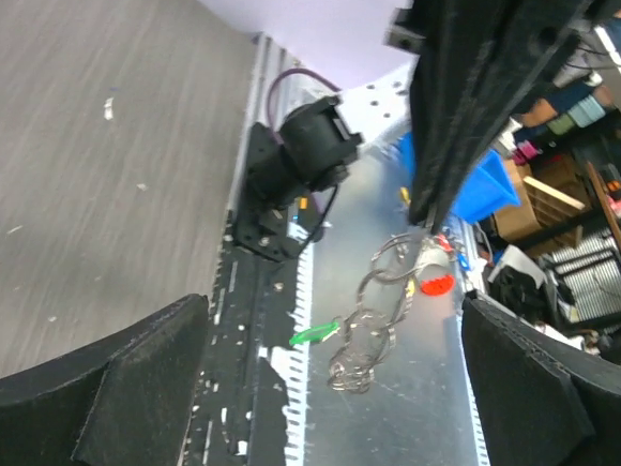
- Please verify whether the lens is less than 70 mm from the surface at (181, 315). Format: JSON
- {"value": false}
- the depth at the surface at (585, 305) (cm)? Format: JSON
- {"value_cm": 338.5}
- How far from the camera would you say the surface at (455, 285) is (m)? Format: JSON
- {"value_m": 0.839}
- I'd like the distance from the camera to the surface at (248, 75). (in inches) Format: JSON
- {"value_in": 27.1}
